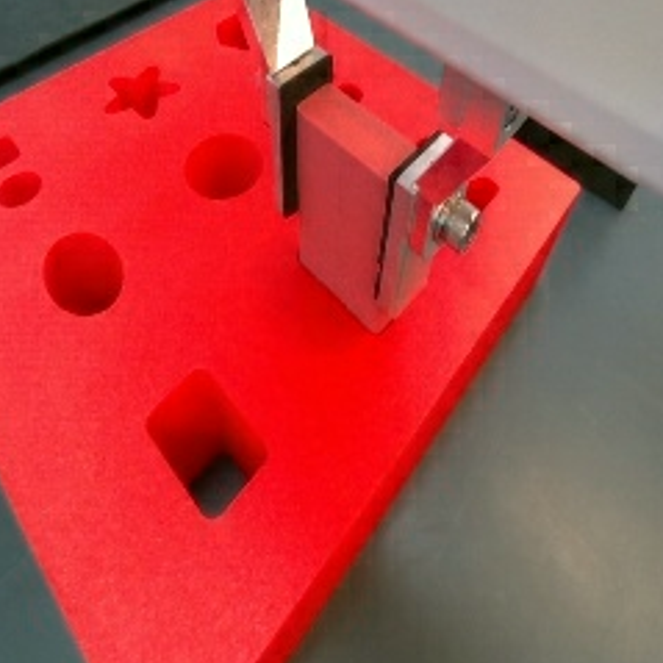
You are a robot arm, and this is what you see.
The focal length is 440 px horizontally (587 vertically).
Question: Please tell me the depth of the spot at (6,439) as seen from the camera. [cm] No need to be exact.
Answer: 13 cm

Question: Quick one: depth of the spot at (234,345) in cm? No need to be exact.
Answer: 15 cm

Question: Which is farther out, the spot at (581,553) or the spot at (178,517)?
Answer: The spot at (581,553)

Question: how far is the spot at (658,331) from the spot at (178,517) in real life
[cm] No need to be exact.
Answer: 24 cm

Question: Is the spot at (620,339) in front of the spot at (167,536), as seen from the camera? Yes or no?
Answer: No

Question: How far from the camera would you say the spot at (658,331) is in cm? No need to be exact.
Answer: 23 cm

